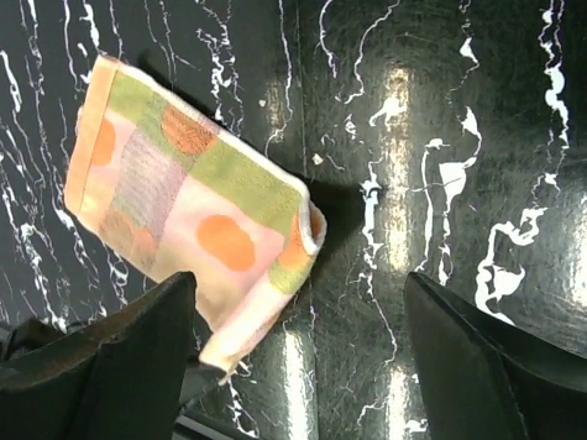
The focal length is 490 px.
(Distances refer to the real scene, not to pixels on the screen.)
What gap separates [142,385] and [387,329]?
22.5 cm

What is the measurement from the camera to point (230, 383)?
41.3 cm

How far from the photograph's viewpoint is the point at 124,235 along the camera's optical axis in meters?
0.393

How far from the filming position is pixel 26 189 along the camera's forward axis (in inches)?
18.89

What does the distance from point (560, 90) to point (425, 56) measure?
0.063m

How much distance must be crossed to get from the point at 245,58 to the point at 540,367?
0.254 meters

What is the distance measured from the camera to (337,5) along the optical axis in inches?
9.78

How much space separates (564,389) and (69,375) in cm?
7.1

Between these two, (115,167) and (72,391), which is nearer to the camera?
(72,391)

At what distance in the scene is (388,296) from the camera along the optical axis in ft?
0.966

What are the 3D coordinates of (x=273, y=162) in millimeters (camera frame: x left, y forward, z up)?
(12, 305, 36)

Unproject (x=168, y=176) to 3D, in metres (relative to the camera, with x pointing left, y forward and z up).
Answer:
(0.088, 0.342, 0.031)

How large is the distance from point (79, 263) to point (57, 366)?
0.430m

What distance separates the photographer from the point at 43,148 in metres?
0.439

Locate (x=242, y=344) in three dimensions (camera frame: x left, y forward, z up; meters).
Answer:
(0.031, 0.301, -0.077)

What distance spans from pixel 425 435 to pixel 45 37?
1.341 feet

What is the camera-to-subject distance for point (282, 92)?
11.18 inches

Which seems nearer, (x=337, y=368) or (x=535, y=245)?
(x=535, y=245)

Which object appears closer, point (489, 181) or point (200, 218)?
point (489, 181)

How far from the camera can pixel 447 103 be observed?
23.6 centimetres

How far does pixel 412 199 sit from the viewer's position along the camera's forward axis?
0.264 metres

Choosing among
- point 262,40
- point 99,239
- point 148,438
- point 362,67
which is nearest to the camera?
point 148,438

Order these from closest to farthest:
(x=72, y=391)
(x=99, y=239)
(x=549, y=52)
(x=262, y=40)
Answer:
(x=72, y=391) < (x=549, y=52) < (x=262, y=40) < (x=99, y=239)
